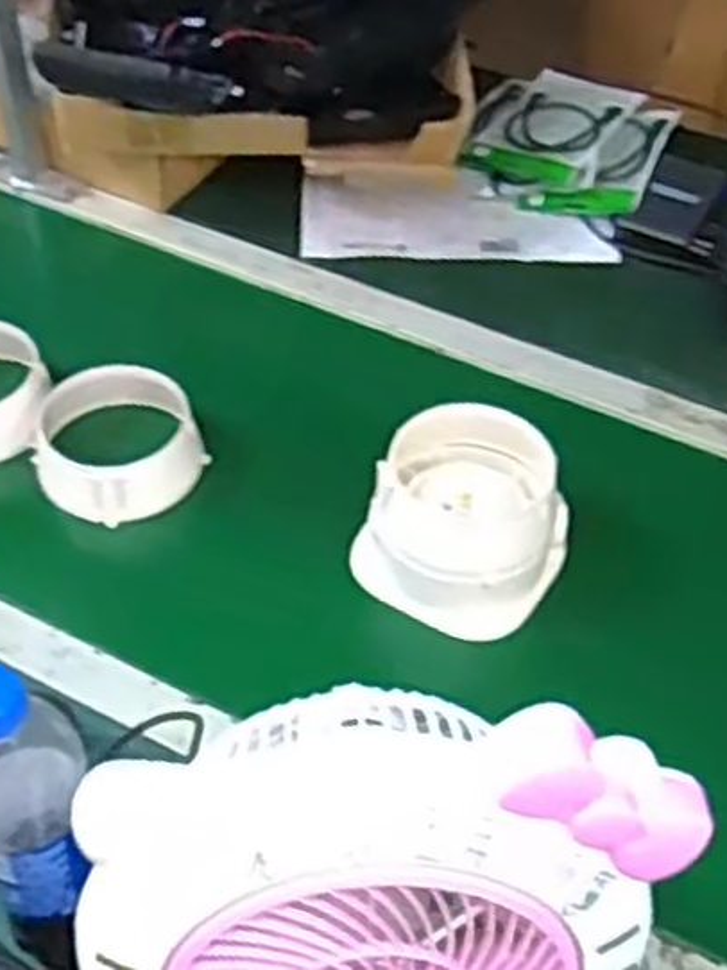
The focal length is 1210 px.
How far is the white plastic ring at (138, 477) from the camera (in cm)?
94.1
